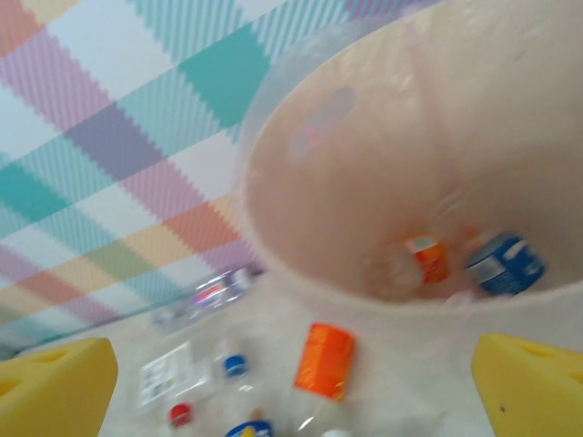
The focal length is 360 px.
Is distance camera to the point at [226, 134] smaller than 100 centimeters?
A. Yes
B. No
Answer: A. Yes
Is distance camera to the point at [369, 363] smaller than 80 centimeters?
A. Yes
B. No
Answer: A. Yes
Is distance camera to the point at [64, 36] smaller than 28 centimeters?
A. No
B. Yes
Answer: A. No
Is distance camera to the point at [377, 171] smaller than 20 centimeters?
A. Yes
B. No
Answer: B. No
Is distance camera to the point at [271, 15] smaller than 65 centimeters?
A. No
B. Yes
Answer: B. Yes
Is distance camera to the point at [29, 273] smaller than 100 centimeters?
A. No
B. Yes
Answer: B. Yes
